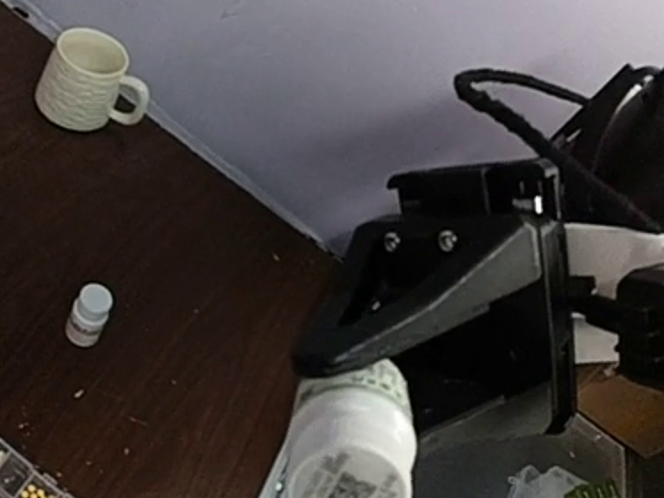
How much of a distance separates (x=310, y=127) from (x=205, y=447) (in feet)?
1.39

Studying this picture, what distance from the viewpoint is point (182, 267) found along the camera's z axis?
24.86 inches

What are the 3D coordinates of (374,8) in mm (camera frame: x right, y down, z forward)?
(48, -279, 655)

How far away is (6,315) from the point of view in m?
0.48

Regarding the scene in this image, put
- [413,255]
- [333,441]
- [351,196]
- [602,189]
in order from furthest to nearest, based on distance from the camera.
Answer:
[351,196]
[602,189]
[413,255]
[333,441]

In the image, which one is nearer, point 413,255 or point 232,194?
point 413,255

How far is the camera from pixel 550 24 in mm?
603

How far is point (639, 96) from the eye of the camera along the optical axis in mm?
223

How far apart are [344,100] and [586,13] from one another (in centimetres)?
31.0

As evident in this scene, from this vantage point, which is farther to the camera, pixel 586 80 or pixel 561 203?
pixel 586 80

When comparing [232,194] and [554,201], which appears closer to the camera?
[554,201]

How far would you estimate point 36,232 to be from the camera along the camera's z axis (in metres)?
0.55

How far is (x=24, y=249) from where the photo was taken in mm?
531

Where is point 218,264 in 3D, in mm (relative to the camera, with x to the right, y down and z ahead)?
(-127, 17, 662)

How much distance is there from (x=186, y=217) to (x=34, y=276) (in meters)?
0.20

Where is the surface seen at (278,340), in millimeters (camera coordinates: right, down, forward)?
(-58, 99, 644)

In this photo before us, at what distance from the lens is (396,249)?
0.19m

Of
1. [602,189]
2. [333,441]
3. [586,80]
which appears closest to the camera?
[333,441]

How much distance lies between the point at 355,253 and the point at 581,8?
1.768ft

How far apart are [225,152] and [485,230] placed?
0.68 meters

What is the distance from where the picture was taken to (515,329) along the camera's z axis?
0.617ft

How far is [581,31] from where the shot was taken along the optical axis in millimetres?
596

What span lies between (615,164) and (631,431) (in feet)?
2.53
